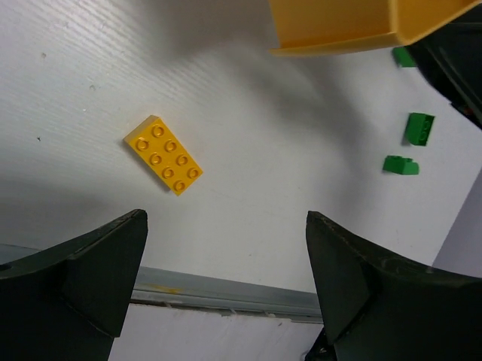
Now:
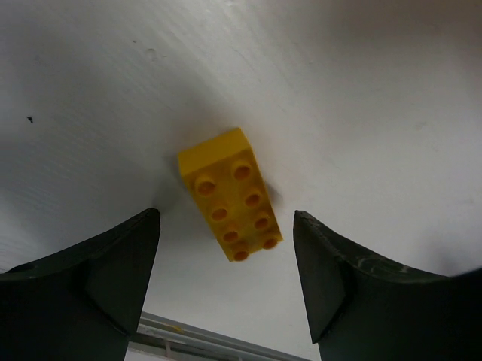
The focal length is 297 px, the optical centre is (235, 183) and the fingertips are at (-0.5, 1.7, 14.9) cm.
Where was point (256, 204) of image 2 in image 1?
[176, 150]
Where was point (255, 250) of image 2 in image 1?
[188, 180]
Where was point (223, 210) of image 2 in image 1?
[158, 156]
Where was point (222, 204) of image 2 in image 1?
[156, 153]
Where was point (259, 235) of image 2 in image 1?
[186, 169]
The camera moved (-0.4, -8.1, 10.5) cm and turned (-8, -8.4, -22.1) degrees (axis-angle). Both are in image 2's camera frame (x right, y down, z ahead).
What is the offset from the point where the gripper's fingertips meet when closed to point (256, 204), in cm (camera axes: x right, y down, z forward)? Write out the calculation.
In image 1: (176, 150)
Lens distortion: small
Corrected for the turn = (176, 150) rotated by (8, 8.4, 22.1) degrees = (243, 97)
Parallax in y = 97 - 204 = -107 px
Pixels from centre = 97 - 183 = -86 px
Depth = (focal length * move down - pixels from centre * move ahead) / parallax = (297 * (-8.1) - (-86) * 10.5) / (-107) = (-2405.7 - (-903)) / (-107) = -1502.7 / (-107) = 14.0 cm
Right of the camera = (x - centre x) * depth / focal length = (256 - 235) * 14.0 / 297 = 1.0 cm
Down from the camera = (y - centre y) * depth / focal length = (204 - 183) * 14.0 / 297 = 1.0 cm
From the fingertips = (right, down, depth) - fingertips = (1.0, 1.0, 14.0) - (-0.5, 1.7, 14.9) = (1.5, -0.7, -0.9) cm
Between the fingers? maybe
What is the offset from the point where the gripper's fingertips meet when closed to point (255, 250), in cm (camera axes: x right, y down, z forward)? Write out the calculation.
In image 1: (188, 180)
Lens distortion: small
Corrected for the turn = (188, 180) rotated by (8, 8.4, 22.1) degrees = (243, 130)
Parallax in y = 130 - 250 = -120 px
Pixels from centre = 130 - 183 = -53 px
Depth = (focal length * move down - pixels from centre * move ahead) / parallax = (297 * (-8.1) - (-53) * 10.5) / (-120) = (-2405.7 - (-556.5)) / (-120) = -1849.2 / (-120) = 15.4 cm
Right of the camera = (x - centre x) * depth / focal length = (255 - 235) * 15.4 / 297 = 1.0 cm
Down from the camera = (y - centre y) * depth / focal length = (250 - 183) * 15.4 / 297 = 3.5 cm
From the fingertips = (right, down, depth) - fingertips = (1.0, 3.5, 15.4) - (-0.5, 1.7, 14.9) = (1.5, 1.8, 0.5) cm
Between the fingers? maybe
